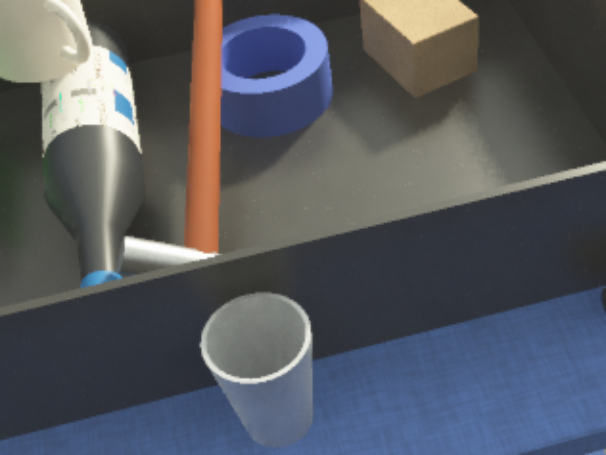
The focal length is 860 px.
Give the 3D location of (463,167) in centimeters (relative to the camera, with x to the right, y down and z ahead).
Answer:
(13.2, -4.9, 70.8)

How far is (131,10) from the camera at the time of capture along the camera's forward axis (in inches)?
32.54

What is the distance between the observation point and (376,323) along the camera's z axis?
1.921 ft

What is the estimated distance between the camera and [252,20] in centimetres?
80.5

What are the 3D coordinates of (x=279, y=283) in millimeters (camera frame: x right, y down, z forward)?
(-15, 35, 535)

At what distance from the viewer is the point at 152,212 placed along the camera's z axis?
2.358 feet

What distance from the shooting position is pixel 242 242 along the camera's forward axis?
68.2cm

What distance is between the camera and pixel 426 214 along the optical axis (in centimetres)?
51.9

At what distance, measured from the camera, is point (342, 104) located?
0.783 metres

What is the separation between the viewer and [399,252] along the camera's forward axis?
53.9cm

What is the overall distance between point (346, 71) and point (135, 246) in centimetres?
31.5

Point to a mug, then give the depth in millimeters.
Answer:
(25, 20), 687 millimeters
